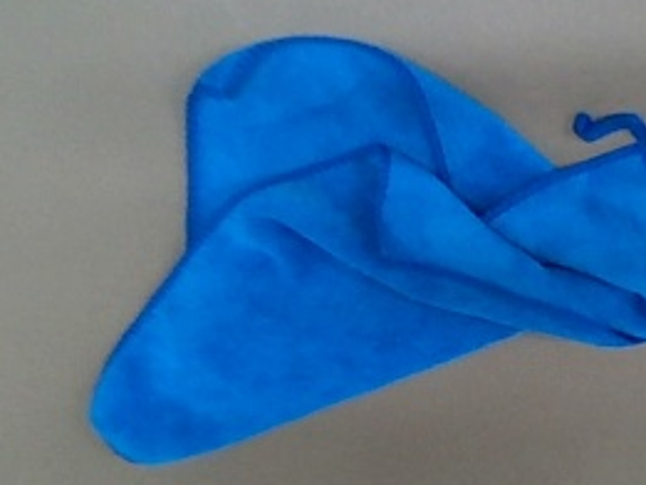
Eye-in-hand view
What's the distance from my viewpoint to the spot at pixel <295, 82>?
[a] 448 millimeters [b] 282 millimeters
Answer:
[a] 448 millimeters
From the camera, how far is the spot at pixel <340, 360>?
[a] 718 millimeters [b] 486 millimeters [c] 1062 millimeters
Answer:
[b] 486 millimeters
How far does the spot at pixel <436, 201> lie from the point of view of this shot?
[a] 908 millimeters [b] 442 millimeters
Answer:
[b] 442 millimeters
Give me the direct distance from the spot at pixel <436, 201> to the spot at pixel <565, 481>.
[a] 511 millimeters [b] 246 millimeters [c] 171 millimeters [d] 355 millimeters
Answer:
[c] 171 millimeters
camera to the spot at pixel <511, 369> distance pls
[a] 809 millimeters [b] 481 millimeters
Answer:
[b] 481 millimeters
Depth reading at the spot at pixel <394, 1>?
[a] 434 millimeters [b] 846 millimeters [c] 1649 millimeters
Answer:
[a] 434 millimeters
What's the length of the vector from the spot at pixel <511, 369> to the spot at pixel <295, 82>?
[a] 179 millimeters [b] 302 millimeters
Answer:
[a] 179 millimeters
